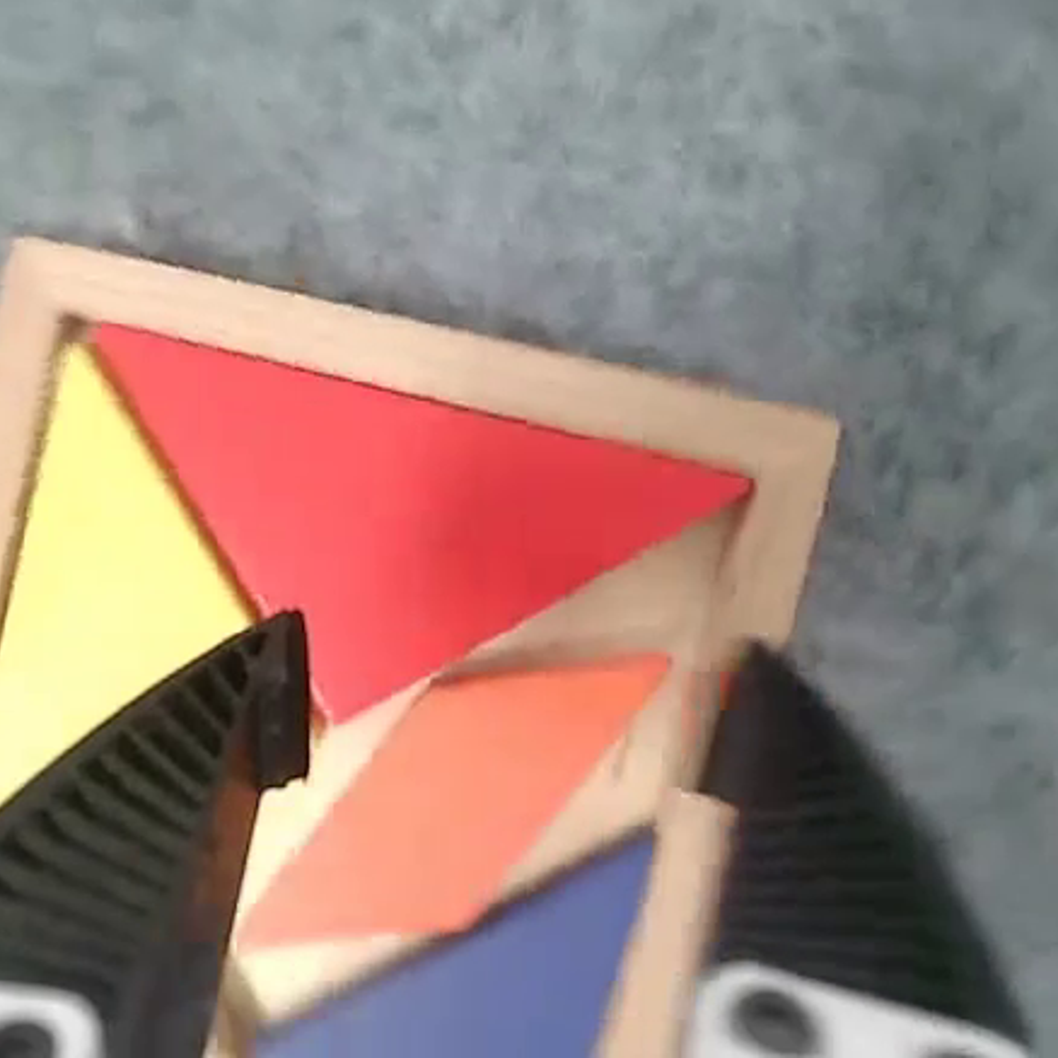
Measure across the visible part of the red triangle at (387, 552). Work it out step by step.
Actual span ≈ 4.7 cm
Opposite edges: (348, 716), (424, 399)
Apparent span = √((424 − 348)² + (716 − 399)²) = 326 px
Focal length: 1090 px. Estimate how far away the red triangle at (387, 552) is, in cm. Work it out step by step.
Distance = focal length × actual span ÷ apparent span = 1090 × 4.7 ÷ 326 = 15.7 cm
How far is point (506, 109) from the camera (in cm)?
16.1
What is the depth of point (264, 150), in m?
0.16
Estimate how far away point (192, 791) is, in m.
0.10
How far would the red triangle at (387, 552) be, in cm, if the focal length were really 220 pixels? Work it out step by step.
Distance = focal length × actual span ÷ apparent span = 220 × 4.7 ÷ 326 = 3.2 cm
